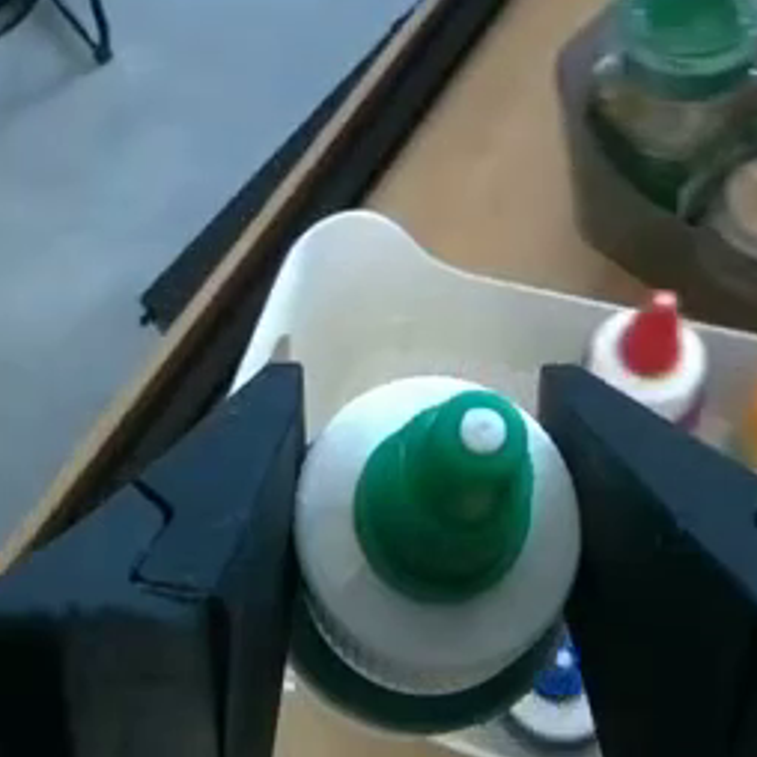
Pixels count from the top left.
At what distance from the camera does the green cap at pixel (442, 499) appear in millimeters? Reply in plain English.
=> The range from the camera to the green cap at pixel (442, 499) is 76 millimetres.
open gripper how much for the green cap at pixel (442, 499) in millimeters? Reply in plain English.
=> The physical width of the green cap at pixel (442, 499) comes out to 15 millimetres.
